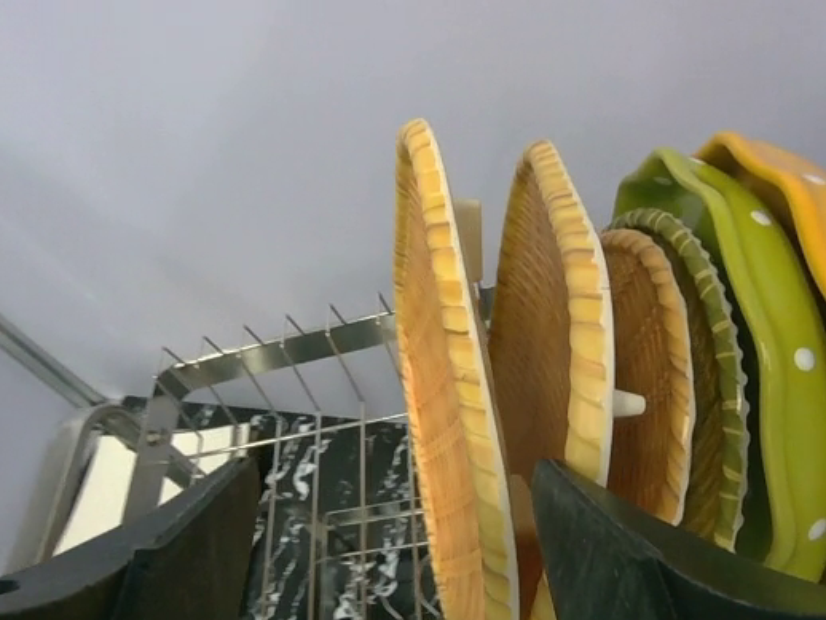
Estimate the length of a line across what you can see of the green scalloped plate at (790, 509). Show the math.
Actual size ≈ 14.1 cm
Opposite edges: (677, 151), (825, 561)
Size in pixels = √((825 - 677)² + (561 - 151)²) = 436 px
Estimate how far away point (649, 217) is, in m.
0.238
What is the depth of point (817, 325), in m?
0.172
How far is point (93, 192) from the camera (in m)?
0.577
